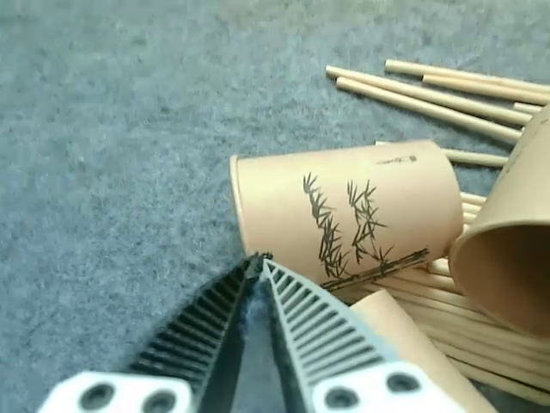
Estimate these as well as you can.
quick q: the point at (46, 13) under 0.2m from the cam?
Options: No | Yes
No
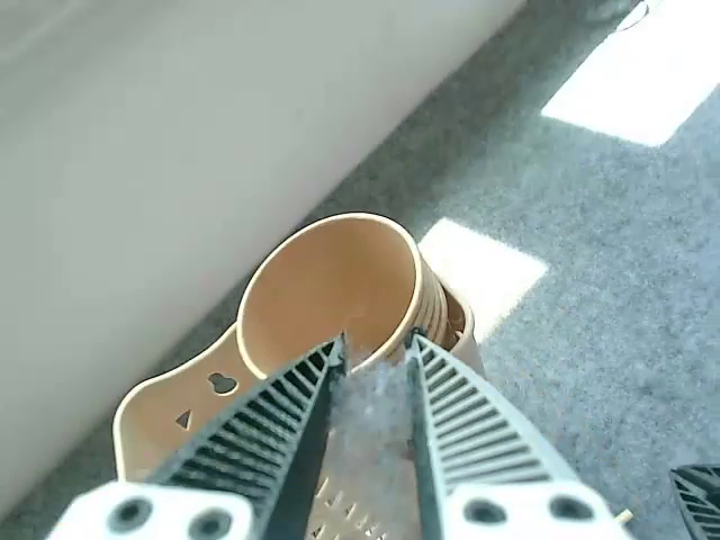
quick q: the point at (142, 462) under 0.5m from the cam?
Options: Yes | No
Yes
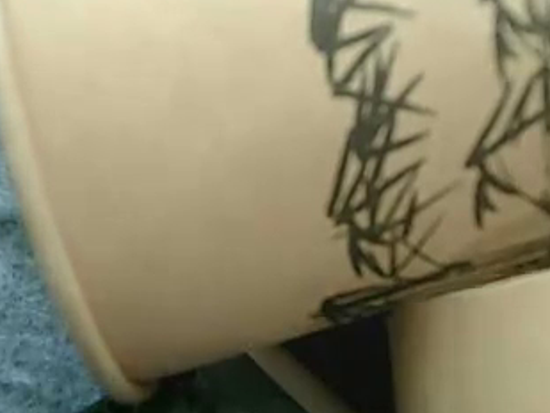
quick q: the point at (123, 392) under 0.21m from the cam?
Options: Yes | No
Yes
